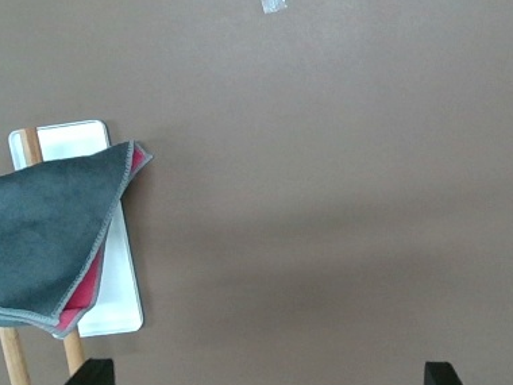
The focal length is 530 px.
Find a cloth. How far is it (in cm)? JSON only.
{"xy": [35, 222], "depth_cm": 45.9}
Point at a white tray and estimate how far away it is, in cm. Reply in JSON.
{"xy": [116, 315], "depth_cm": 58.8}
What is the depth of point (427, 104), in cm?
54.7
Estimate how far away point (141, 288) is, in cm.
58.8
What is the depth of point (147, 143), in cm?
56.4
